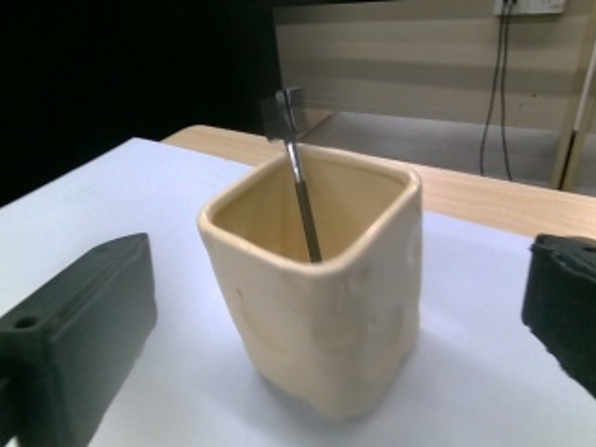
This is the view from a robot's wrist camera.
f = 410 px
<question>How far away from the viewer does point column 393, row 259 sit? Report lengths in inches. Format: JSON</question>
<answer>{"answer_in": 6.5}</answer>
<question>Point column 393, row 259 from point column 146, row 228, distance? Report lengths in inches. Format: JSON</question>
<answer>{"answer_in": 11.0}</answer>
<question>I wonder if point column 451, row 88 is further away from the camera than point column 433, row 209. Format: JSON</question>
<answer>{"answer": true}</answer>
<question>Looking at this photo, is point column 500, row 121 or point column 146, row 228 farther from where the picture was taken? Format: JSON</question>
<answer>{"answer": "point column 500, row 121"}</answer>
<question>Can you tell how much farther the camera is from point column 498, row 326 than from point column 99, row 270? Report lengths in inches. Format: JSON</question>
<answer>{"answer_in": 6.3}</answer>
